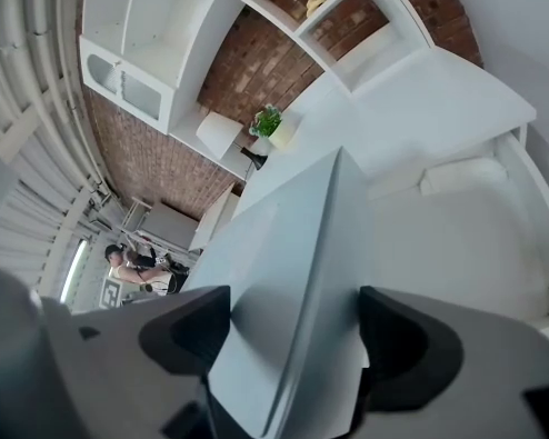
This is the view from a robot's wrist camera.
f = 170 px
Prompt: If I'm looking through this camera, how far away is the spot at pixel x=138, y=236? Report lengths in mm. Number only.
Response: 2502

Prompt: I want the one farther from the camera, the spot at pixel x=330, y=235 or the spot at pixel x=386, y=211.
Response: spot at pixel x=386, y=211

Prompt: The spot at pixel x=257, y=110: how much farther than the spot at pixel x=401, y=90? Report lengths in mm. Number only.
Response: 595

